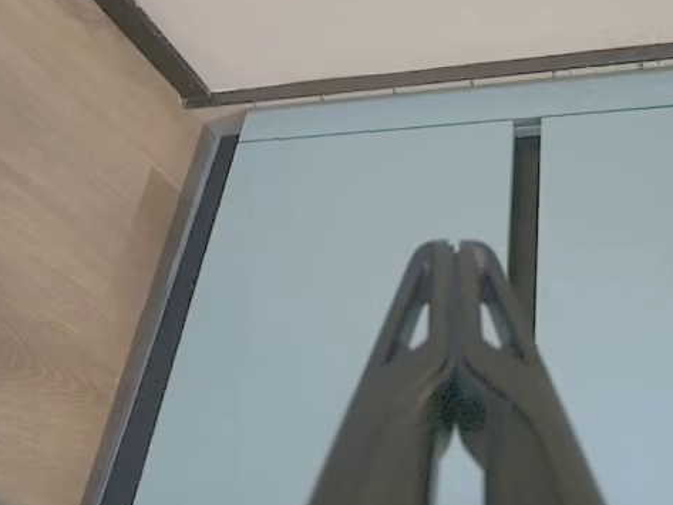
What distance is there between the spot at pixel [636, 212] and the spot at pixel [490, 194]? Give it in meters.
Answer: around 0.153 m
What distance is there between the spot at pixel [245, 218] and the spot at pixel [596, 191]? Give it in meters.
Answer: around 0.405 m
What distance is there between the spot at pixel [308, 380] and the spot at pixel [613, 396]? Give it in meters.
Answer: around 0.294 m
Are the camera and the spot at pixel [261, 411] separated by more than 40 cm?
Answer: yes
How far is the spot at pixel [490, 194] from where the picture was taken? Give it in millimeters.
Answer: around 723 mm
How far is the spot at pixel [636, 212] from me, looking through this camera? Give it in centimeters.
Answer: around 64.4 cm
